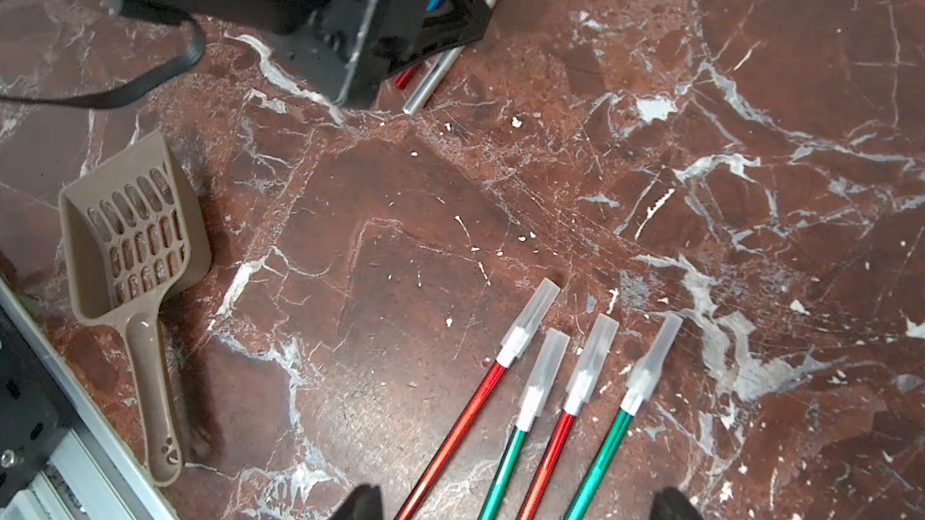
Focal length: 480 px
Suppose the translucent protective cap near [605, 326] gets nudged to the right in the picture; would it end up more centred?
no
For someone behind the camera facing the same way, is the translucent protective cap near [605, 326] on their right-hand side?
yes
